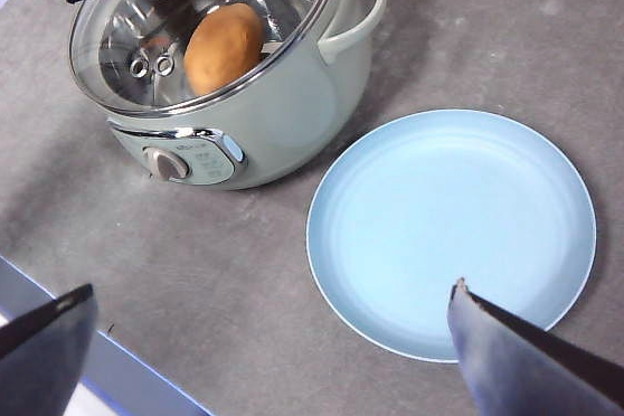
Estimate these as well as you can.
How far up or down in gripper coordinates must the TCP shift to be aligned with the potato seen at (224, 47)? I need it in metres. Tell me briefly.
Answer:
The gripper should go 0.039 m up.
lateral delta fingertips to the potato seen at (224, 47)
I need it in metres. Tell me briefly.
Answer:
0.042 m to the left, approximately.
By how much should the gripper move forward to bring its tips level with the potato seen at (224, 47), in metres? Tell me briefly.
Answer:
About 0.328 m along the axis.
